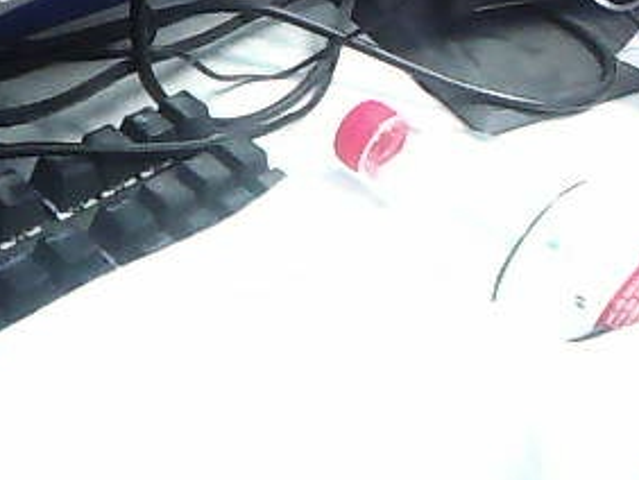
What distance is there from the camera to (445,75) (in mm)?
526

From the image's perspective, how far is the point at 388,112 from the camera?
43.3cm

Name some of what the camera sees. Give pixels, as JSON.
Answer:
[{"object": "tissue", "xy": [254, 404]}]

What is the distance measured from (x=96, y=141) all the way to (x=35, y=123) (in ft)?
0.289

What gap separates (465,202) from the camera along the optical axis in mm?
471

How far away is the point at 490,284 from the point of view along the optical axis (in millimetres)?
429

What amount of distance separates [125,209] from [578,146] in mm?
276

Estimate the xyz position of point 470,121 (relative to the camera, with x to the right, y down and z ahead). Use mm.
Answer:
(76, -60, 521)

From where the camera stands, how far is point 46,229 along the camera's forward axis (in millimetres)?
331

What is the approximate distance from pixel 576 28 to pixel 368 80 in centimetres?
14.5

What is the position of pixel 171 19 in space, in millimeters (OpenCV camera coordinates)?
(-76, -113, 517)

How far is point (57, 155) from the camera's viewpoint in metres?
0.343

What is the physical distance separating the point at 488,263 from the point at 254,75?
154mm

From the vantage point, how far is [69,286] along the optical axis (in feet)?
1.025

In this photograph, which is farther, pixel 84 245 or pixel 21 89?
pixel 21 89

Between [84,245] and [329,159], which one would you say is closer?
[84,245]

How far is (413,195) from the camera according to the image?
0.466 meters
